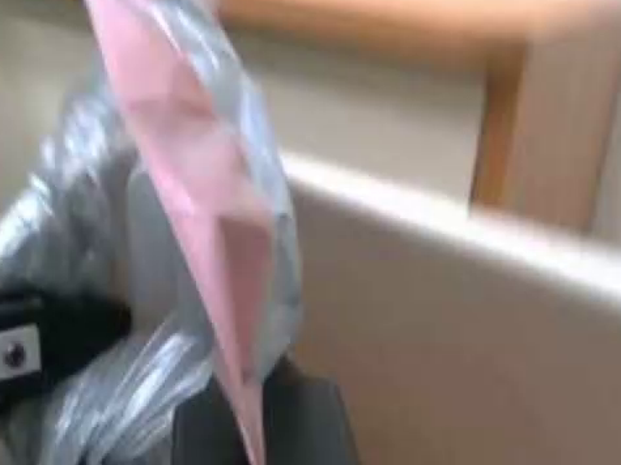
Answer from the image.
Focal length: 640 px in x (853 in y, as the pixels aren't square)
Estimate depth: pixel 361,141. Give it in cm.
29.9 cm
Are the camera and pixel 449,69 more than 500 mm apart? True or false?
false
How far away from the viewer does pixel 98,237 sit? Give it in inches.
6.0 in
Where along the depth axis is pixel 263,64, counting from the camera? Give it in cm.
31.5 cm
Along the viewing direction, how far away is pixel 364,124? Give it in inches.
11.7 in
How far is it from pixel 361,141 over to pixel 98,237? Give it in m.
0.167 m
